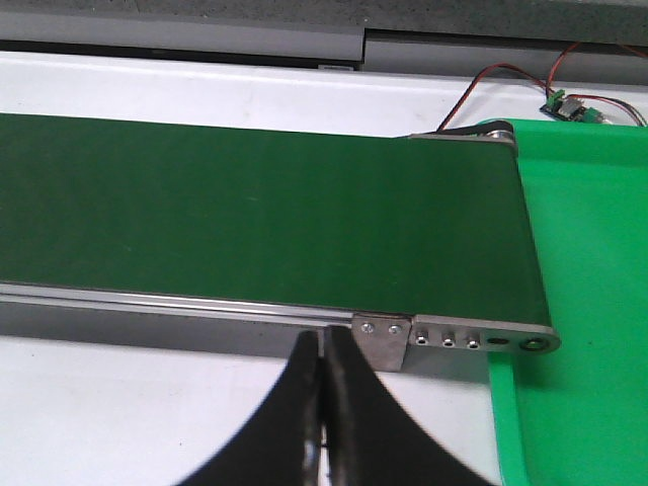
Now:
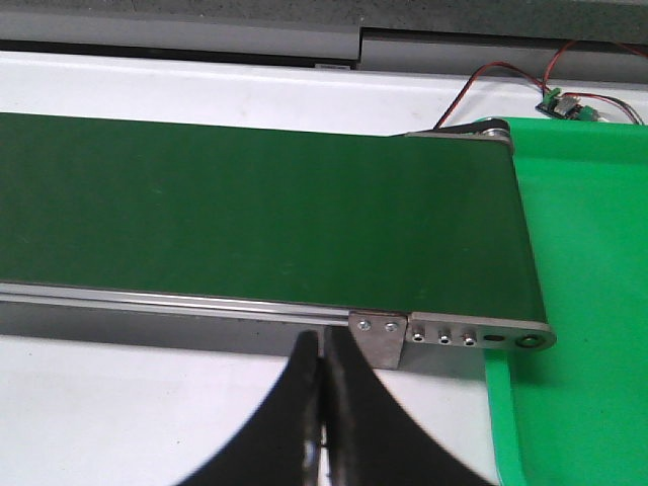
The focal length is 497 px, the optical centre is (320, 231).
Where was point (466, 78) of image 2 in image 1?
[469, 79]
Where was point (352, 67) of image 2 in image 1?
[356, 68]
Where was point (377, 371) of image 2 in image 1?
[379, 373]
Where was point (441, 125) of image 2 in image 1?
[445, 126]
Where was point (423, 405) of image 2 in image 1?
[426, 408]
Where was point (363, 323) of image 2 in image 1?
[367, 325]
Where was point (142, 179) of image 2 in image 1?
[145, 180]
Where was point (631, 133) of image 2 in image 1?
[635, 135]
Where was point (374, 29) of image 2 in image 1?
[377, 31]
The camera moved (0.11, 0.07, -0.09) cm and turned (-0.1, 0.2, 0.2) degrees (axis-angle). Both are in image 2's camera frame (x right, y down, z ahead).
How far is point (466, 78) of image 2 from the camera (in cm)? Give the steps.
Match in image 1: (469, 79)
Lens distortion: small
Without the rotation = (469, 79) rotated by (0.1, -0.2, -0.2) degrees = (467, 78)
Shift in x = 467 - 466 = 1 px, too small to triangulate
Depth by eye: about 53.4 cm
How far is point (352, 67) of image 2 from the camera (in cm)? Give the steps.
Match in image 1: (356, 68)
Lens distortion: small
Without the rotation = (356, 68) rotated by (0.1, -0.2, -0.2) degrees = (354, 67)
Shift in x = 354 - 352 = 2 px, too small to triangulate
Depth by eye: about 55.2 cm
